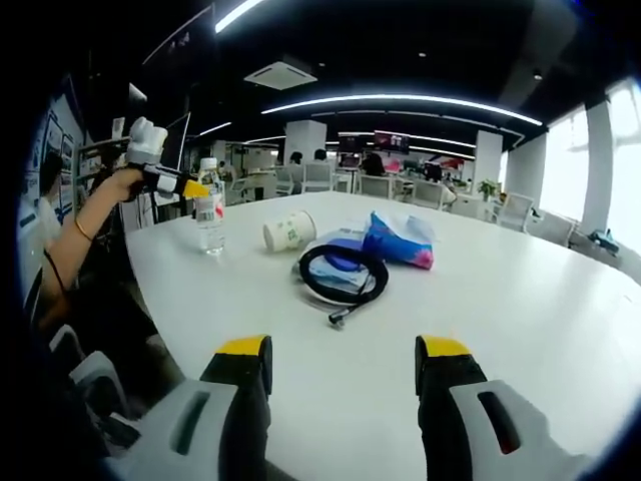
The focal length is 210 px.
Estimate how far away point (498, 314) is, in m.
0.229
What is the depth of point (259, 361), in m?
0.080
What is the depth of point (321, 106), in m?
4.029
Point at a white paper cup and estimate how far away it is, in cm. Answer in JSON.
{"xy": [294, 230], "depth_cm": 40.0}
